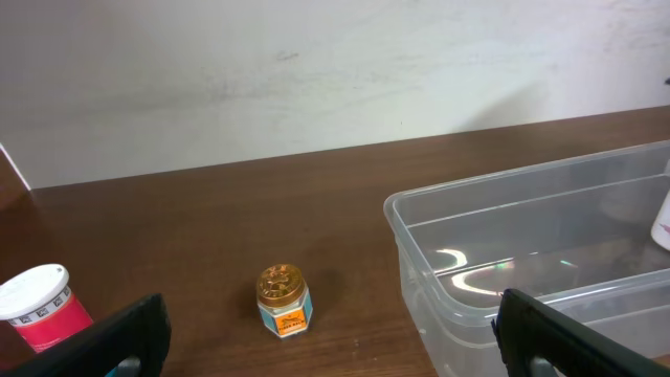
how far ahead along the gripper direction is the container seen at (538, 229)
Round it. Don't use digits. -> twenty centimetres
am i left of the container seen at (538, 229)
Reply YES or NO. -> YES
